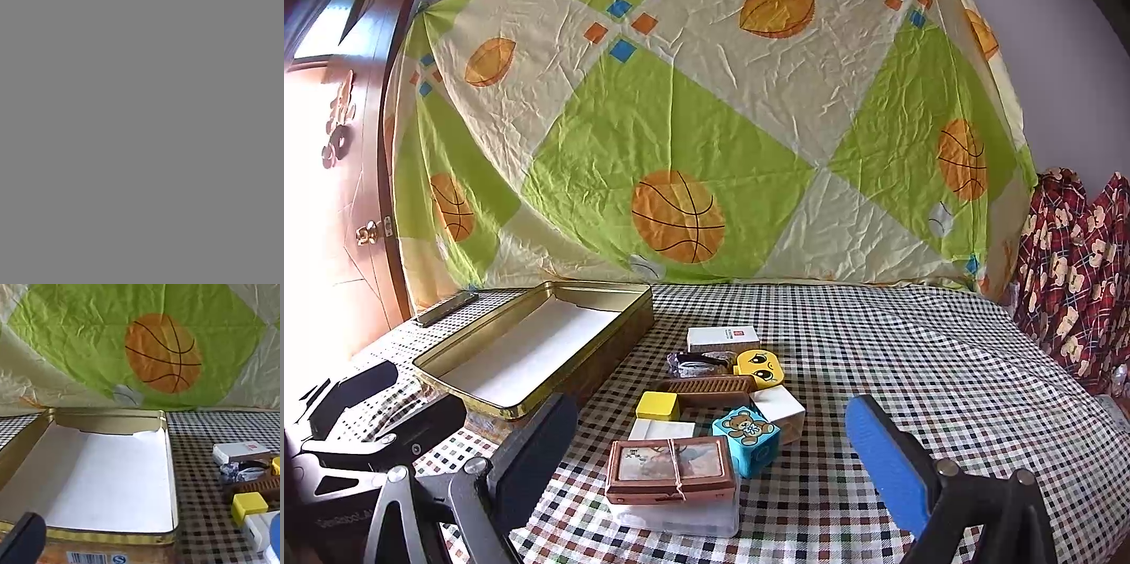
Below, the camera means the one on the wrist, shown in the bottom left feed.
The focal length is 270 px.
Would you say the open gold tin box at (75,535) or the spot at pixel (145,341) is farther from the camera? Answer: That's the spot at pixel (145,341).
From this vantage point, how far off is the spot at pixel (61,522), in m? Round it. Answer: About 0.24 metres.
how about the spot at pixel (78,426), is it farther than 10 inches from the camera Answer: yes
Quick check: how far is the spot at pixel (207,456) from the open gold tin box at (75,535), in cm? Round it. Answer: Roughly 27 centimetres.
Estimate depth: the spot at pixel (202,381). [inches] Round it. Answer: The spot at pixel (202,381) sits about 21 inches away.
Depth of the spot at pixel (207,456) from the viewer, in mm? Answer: It's 396 millimetres away.
